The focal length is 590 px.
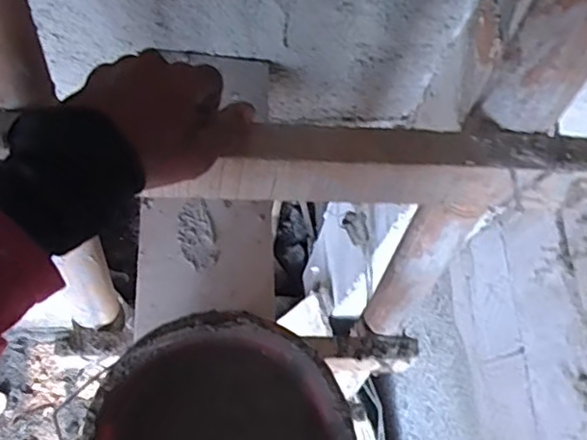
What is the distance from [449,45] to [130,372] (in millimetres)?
633

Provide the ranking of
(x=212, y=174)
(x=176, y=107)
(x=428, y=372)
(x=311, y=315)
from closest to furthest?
1. (x=176, y=107)
2. (x=212, y=174)
3. (x=428, y=372)
4. (x=311, y=315)

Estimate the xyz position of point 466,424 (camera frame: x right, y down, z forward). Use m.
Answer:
(0.411, 0.487, 1.437)

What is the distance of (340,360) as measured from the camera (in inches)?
31.36

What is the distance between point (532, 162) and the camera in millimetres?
435

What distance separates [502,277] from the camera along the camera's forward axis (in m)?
1.228

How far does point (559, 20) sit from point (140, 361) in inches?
16.84

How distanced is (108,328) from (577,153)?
565mm

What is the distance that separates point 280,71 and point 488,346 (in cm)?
78.8

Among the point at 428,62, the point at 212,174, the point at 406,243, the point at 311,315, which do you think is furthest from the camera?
the point at 311,315

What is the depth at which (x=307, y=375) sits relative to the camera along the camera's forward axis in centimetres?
56.9

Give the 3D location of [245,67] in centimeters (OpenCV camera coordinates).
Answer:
(-6.9, -21.7, 83.6)

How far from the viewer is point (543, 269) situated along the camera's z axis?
41.75 inches

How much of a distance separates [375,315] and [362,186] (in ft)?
1.210

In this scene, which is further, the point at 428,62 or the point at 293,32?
the point at 428,62

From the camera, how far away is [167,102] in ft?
1.202

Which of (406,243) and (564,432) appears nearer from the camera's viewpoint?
(406,243)

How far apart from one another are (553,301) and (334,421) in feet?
2.042

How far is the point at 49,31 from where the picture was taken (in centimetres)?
74.7

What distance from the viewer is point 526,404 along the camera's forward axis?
1.123 m

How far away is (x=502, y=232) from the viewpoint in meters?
1.210

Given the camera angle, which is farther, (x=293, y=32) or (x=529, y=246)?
(x=529, y=246)

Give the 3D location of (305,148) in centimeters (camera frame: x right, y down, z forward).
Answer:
(0.8, -5.1, 42.4)
